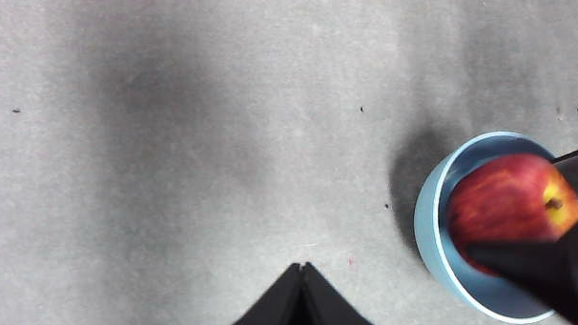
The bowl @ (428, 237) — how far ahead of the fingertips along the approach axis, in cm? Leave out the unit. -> 12.0
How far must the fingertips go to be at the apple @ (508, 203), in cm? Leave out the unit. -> 16.3
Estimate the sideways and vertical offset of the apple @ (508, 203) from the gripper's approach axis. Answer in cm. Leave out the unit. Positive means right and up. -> (11.7, -2.1)
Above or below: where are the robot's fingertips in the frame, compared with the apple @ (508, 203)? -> below
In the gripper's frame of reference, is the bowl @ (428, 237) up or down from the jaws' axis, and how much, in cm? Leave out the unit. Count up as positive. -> -4.7
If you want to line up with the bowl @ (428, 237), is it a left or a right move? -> right
